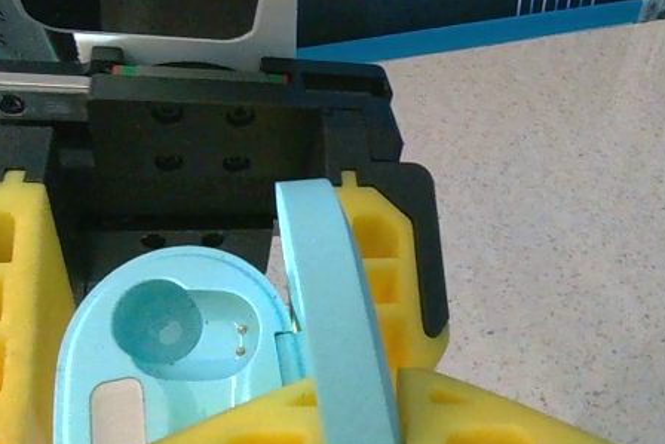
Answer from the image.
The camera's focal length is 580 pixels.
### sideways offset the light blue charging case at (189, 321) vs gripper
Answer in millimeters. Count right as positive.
-33

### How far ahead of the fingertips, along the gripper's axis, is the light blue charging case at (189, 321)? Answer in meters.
0.014

